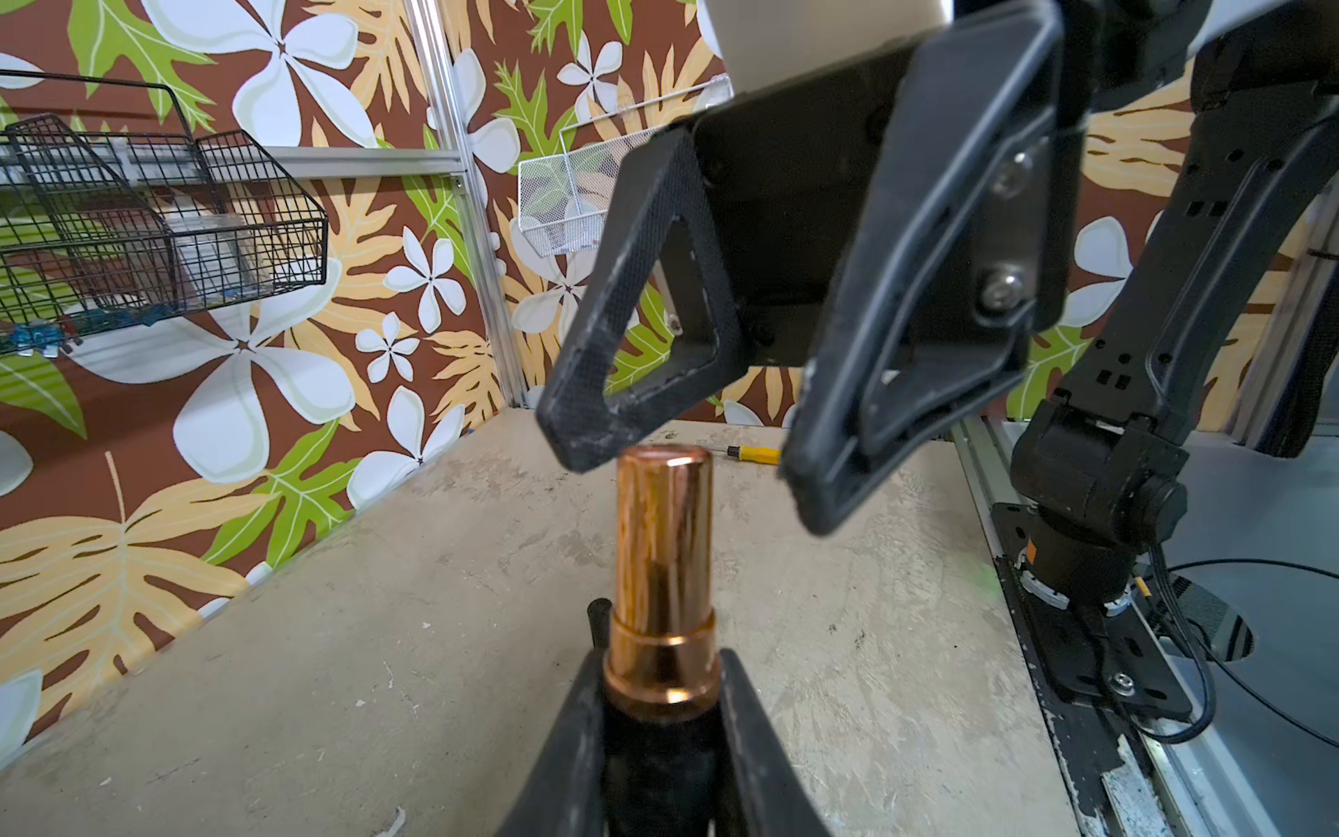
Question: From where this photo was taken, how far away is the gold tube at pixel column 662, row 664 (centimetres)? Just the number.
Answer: 7.2

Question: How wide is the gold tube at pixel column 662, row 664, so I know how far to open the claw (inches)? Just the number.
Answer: 0.6

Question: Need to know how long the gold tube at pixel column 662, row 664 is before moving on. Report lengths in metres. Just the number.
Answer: 0.040

